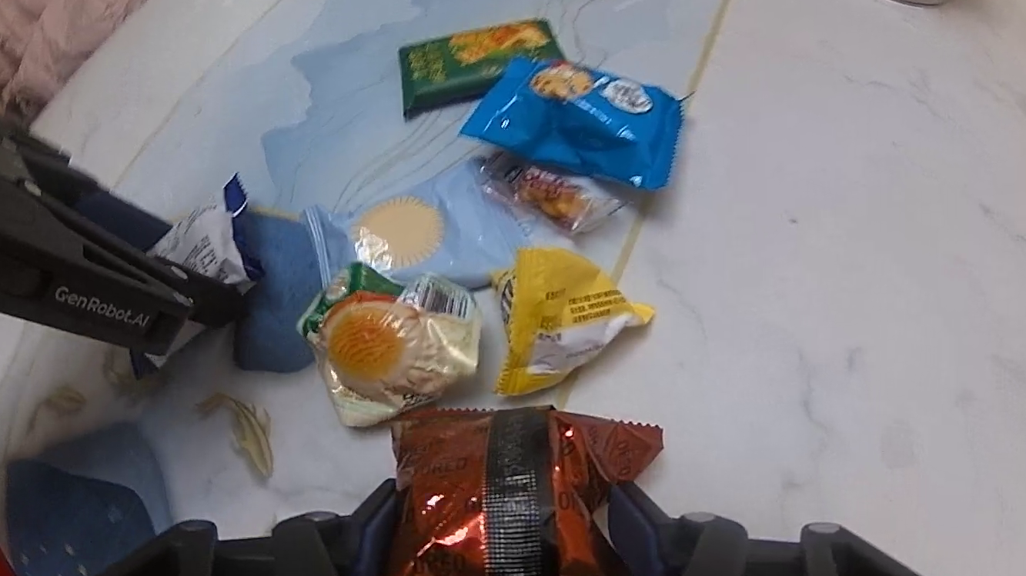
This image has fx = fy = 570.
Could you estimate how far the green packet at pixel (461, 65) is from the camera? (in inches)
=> around 10.2 inches
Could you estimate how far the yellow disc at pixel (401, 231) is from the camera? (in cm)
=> around 22.0 centimetres
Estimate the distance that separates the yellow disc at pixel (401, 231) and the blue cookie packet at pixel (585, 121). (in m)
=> around 0.086 metres
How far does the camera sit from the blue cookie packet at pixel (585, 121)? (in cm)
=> around 21.6 centimetres
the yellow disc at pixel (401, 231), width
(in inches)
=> around 1.4 inches
